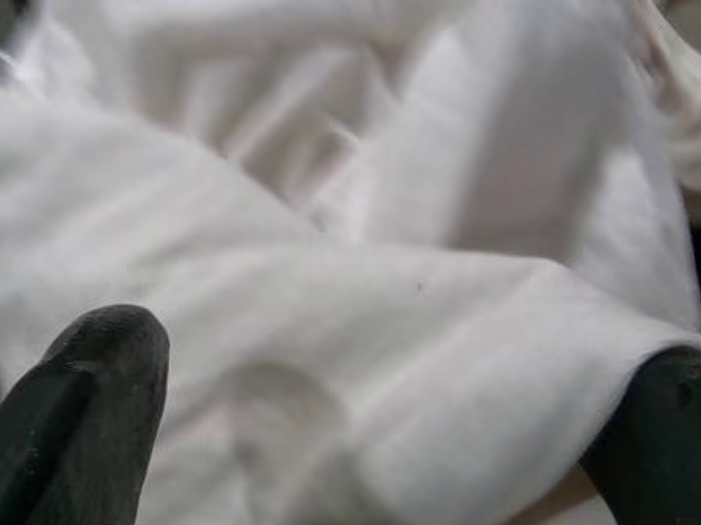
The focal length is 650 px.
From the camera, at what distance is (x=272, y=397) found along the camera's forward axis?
129 millimetres

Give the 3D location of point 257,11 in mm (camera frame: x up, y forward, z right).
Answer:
(72, 189, -27)

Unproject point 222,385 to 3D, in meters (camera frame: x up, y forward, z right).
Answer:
(-0.026, 0.134, -0.027)

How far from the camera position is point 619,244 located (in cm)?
19.0

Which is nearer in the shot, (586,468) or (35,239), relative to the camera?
(586,468)

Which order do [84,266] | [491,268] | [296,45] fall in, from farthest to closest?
1. [296,45]
2. [84,266]
3. [491,268]

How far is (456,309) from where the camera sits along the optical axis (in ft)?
0.359

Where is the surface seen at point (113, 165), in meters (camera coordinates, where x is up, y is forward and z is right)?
(0.025, 0.168, -0.062)

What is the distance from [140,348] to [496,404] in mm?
50

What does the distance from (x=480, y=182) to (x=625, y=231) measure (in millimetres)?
51

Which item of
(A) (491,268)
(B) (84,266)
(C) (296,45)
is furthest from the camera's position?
(C) (296,45)

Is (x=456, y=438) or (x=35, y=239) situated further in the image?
(x=35, y=239)

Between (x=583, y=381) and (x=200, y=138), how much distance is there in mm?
147

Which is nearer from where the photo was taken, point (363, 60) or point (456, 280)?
point (456, 280)

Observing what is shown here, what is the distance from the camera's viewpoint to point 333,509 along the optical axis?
0.390ft

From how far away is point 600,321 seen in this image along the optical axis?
0.286 feet

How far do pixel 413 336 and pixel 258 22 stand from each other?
0.118 m

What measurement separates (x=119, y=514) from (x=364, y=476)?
4.4cm

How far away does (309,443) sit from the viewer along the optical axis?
0.404 ft

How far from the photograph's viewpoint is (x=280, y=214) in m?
0.159

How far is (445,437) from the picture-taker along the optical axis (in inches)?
3.76

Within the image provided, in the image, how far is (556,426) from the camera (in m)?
0.085

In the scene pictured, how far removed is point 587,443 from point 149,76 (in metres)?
0.165
